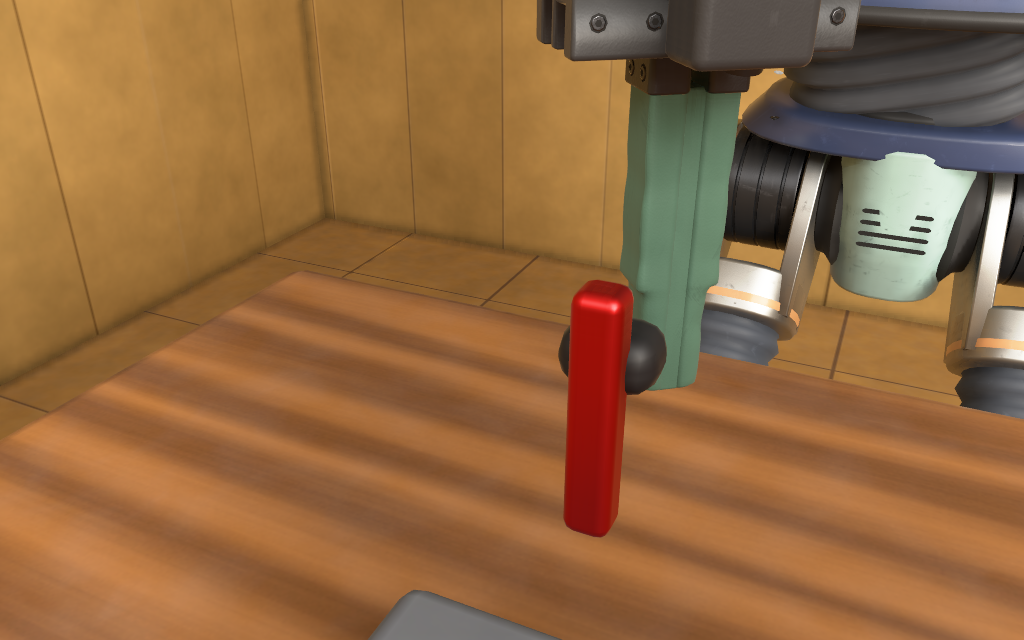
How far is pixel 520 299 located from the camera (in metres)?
2.31

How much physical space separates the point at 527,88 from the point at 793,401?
2.05 m

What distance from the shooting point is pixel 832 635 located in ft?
1.01

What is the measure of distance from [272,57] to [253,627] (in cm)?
244.3

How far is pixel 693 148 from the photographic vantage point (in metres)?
0.24

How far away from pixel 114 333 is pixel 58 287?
0.621 feet

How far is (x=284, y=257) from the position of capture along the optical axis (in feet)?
8.44

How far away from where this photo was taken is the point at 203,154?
2325mm

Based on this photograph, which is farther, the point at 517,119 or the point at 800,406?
the point at 517,119

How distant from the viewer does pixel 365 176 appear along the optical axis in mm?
2743

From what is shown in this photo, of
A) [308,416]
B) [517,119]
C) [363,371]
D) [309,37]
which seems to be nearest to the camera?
[308,416]

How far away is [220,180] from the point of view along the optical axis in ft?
7.88

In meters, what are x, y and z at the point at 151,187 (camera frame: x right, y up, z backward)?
(-0.937, 0.344, -2.183)

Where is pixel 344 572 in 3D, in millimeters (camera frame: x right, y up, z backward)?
(-67, -102, -338)

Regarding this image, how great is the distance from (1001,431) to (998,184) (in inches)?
15.96

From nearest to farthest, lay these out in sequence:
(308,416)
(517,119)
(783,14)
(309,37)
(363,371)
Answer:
(783,14) → (308,416) → (363,371) → (517,119) → (309,37)

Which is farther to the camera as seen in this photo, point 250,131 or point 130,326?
point 250,131

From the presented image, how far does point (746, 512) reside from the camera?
37.1cm

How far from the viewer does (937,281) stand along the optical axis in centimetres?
81.7

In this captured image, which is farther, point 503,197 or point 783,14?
point 503,197

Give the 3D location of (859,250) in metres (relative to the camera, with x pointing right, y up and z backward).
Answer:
(0.325, 0.065, -0.785)

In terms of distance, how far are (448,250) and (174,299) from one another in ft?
2.66

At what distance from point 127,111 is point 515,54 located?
1023mm
